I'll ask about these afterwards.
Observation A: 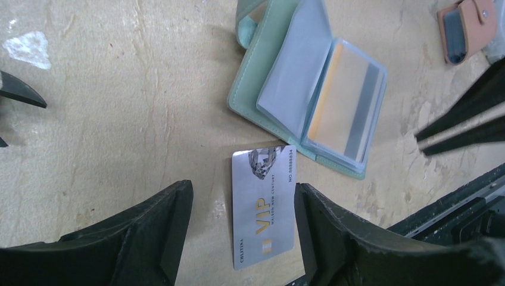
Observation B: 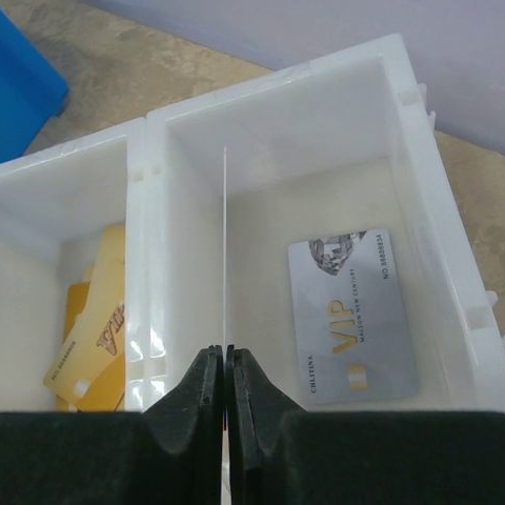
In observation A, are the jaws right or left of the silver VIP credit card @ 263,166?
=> left
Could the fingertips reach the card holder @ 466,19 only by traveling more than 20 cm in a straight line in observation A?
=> yes
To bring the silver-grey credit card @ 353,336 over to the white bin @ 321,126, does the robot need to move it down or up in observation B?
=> up
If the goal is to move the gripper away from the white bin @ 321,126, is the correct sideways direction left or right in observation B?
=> left
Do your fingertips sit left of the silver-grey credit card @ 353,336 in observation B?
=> yes
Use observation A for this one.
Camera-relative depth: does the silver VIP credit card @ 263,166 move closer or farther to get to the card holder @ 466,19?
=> farther
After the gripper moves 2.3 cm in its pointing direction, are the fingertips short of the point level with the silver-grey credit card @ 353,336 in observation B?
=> yes
